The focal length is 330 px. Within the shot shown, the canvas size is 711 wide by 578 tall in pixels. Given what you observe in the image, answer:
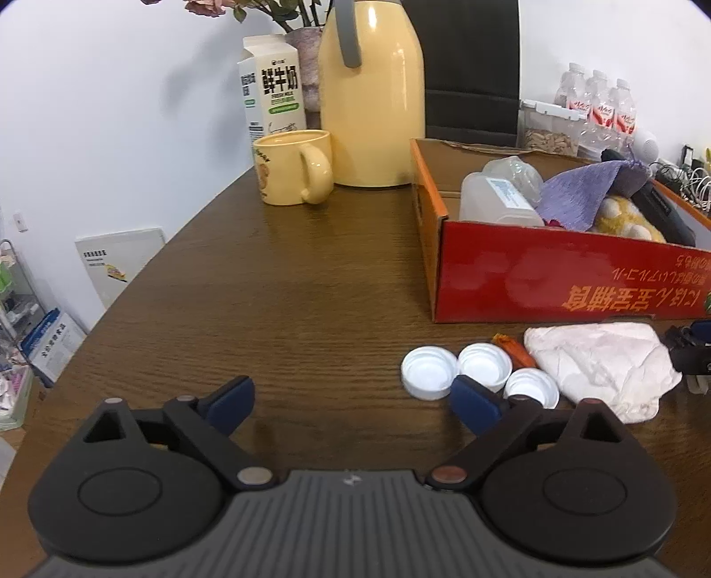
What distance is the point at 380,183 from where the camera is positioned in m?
0.402

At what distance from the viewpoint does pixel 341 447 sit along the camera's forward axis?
14.4 cm

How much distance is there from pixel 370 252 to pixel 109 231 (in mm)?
927

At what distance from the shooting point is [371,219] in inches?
13.11

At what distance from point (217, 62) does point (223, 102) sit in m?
0.094

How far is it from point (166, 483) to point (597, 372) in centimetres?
19.4

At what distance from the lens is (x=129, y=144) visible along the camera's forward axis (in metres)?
0.630

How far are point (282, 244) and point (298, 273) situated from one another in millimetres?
57

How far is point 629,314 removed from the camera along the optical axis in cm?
18.2

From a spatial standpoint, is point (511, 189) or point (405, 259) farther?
point (405, 259)

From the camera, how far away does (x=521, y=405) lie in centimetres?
8.8

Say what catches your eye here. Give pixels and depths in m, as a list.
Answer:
- red cardboard box [555,275]: 0.170 m
- milk carton [273,93]: 0.409 m
- crumpled white tissue [600,365]: 0.149 m
- yellow mug [293,166]: 0.346 m
- thermos [371,98]: 0.339 m

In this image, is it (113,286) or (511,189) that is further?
(113,286)

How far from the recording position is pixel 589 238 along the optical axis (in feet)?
0.492

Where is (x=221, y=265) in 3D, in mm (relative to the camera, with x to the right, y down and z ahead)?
(-118, -28, 281)

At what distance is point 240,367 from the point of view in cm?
18.6

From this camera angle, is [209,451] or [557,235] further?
[557,235]

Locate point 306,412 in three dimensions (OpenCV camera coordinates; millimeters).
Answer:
(-24, 59, 160)
